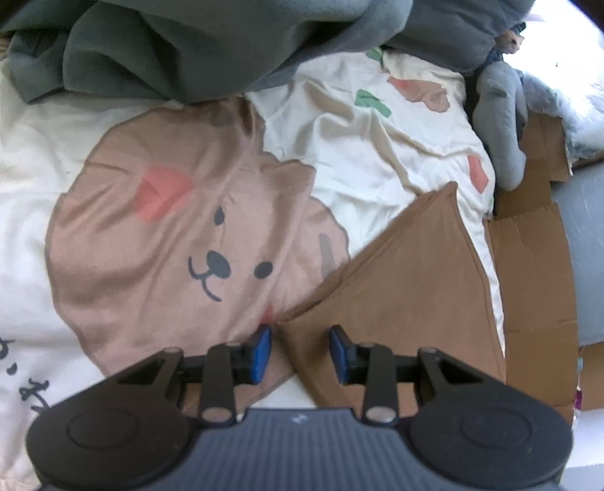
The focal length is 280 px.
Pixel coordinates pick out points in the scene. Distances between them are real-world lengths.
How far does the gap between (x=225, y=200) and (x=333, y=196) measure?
92 millimetres

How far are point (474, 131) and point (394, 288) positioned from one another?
41.9 cm

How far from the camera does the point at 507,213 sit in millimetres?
566

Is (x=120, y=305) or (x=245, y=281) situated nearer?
(x=120, y=305)

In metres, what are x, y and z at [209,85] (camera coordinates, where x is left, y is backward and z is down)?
(0.052, -0.129, -0.103)

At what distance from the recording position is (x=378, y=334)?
0.204 metres

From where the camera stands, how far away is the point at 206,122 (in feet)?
0.492

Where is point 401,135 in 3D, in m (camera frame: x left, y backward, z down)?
(-0.111, -0.270, -0.144)

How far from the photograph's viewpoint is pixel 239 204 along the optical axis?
5.98 inches

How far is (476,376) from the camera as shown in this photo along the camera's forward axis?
6.8 centimetres

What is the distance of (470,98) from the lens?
0.413m

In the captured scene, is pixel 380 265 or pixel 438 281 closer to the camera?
pixel 380 265

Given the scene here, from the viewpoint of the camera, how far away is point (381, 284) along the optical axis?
0.719 feet

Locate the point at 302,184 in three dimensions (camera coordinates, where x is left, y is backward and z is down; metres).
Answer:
(-0.001, -0.176, -0.053)

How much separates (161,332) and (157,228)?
0.160ft

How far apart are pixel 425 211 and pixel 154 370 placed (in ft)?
0.958

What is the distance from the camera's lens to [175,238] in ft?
0.404

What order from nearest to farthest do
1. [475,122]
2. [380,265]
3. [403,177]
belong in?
1. [380,265]
2. [403,177]
3. [475,122]

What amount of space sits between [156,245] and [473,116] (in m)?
0.566

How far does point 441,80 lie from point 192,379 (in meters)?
0.545

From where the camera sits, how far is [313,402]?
0.160 m

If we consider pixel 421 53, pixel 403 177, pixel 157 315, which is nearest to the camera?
pixel 157 315

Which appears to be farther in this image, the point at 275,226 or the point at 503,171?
the point at 503,171
